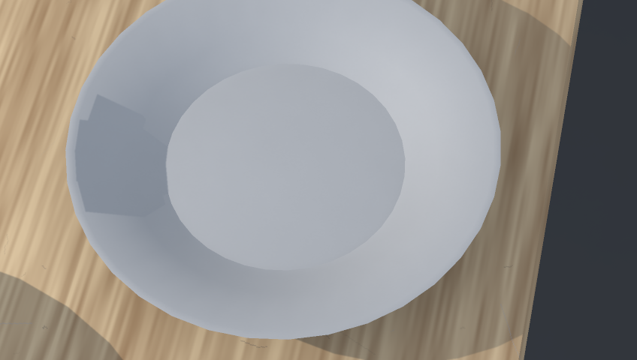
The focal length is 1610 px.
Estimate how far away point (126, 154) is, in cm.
65.5
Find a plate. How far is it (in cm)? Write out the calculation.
Position in the image: (283, 160)
Edge pixels: (67, 169), (499, 169)
Size in pixels = 499 - 67 = 432 px
Physical size ≈ 17.1 cm
Depth = focal length · physical size / size in pixels = 1610 · 17.1 / 432 = 63.7 cm
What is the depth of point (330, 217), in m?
0.646
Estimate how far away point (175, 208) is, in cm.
65.0
